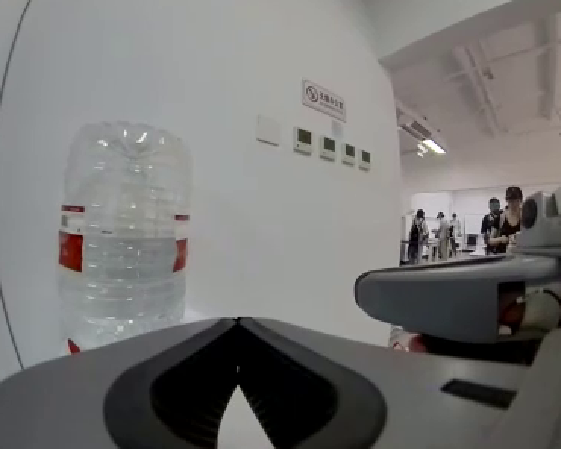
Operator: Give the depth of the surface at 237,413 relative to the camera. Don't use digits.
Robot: seventy-three centimetres
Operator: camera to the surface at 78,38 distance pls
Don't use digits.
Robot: thirty-five centimetres
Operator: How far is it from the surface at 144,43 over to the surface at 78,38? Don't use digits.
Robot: twenty centimetres
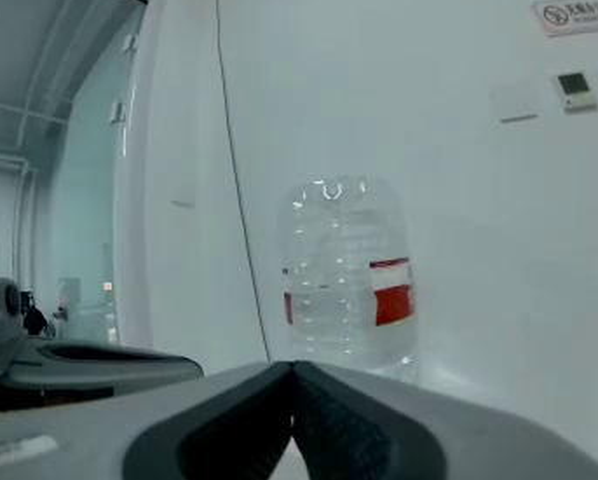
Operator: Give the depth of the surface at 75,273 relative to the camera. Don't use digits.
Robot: one hundred two centimetres
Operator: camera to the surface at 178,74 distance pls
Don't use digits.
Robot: ninety-five centimetres
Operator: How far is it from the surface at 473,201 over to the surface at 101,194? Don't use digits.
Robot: one hundred eighteen centimetres
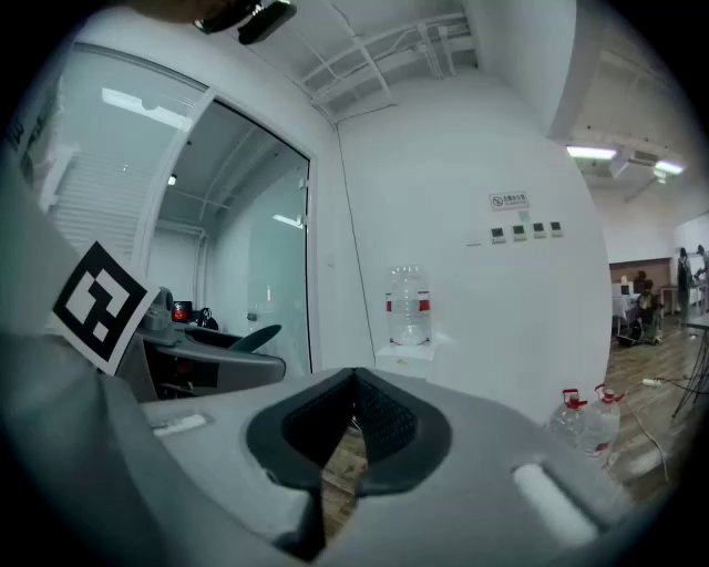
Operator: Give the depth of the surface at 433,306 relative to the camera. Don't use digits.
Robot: one hundred three centimetres
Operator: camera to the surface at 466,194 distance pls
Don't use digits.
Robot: ninety-three centimetres
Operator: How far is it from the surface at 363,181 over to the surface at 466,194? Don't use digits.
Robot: eighty-five centimetres
